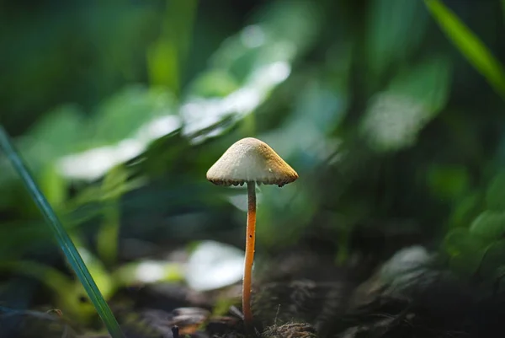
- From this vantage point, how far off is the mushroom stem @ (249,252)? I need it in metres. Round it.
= 0.23
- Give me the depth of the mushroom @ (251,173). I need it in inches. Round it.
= 8
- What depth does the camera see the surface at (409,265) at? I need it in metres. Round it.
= 0.26
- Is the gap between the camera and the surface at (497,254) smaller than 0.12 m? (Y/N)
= N
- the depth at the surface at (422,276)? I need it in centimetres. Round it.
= 25
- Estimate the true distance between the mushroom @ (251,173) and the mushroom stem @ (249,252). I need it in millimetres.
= 27
